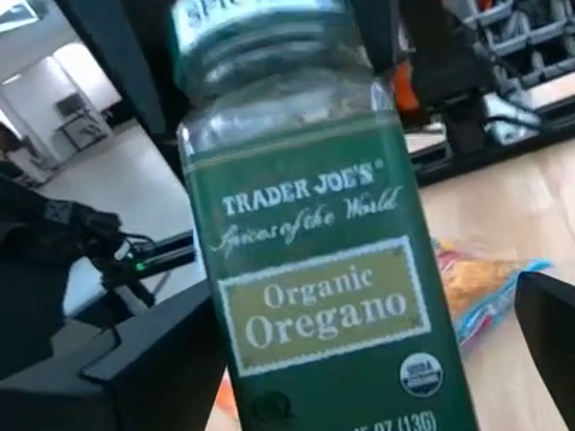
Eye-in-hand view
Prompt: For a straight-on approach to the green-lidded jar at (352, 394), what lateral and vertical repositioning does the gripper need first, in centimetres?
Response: 0.7 centimetres to the left, then 0.0 centimetres down

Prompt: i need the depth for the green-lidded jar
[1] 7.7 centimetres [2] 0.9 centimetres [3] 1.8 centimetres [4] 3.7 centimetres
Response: 1

